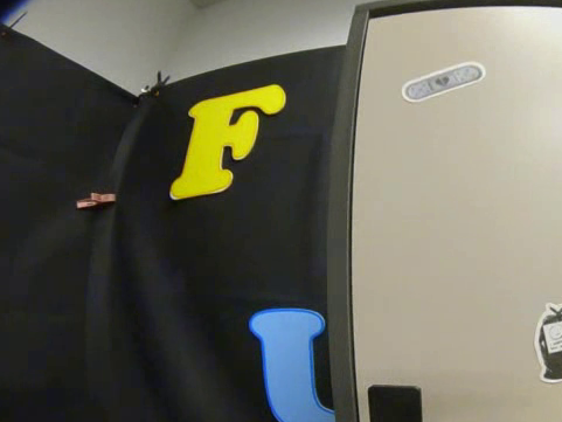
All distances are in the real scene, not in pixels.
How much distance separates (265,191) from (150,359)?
0.500 metres

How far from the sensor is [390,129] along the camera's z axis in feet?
0.832

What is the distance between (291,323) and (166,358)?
0.333 m

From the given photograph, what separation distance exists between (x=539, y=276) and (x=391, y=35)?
0.822 feet

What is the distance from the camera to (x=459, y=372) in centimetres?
18.1

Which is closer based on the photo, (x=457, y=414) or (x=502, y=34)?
(x=457, y=414)

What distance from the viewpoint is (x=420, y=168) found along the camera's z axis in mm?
233

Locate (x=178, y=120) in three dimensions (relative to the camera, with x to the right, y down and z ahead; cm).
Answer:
(-30.1, -28.4, 100.2)

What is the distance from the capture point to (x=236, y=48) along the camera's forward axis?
1.056 meters

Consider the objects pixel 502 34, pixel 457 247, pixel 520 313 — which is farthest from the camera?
pixel 502 34

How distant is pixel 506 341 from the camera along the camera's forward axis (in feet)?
0.565

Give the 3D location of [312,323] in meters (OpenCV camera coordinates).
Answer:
(0.052, 0.232, 0.675)

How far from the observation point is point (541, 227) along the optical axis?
0.181 m

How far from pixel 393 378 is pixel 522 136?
0.194 metres

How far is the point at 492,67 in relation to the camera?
0.232m

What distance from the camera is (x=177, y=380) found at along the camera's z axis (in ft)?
2.521

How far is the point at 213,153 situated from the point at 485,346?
814 mm

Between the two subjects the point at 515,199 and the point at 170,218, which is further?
the point at 170,218

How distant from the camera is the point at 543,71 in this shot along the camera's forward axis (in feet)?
0.691

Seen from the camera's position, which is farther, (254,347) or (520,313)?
(254,347)

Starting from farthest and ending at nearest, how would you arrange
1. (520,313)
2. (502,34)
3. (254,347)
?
(254,347), (502,34), (520,313)

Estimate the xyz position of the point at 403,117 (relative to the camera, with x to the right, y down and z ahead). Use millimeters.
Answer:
(78, -76, 252)

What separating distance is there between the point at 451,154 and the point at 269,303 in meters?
0.575
